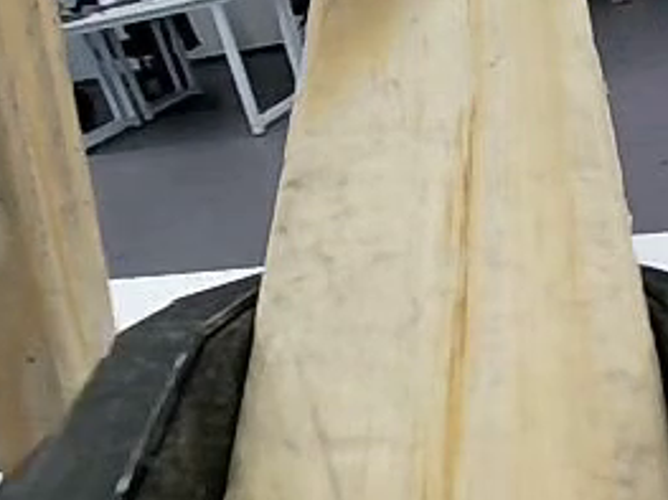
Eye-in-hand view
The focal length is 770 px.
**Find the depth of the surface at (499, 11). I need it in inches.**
4.0 inches

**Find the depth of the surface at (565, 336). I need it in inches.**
2.9 inches

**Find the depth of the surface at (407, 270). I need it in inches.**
3.3 inches

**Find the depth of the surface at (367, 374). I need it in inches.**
3.0 inches

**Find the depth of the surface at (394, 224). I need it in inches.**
3.4 inches

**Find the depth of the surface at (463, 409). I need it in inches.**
2.8 inches

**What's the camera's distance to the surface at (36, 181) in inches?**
6.4 inches

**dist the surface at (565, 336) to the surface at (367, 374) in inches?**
0.8 inches

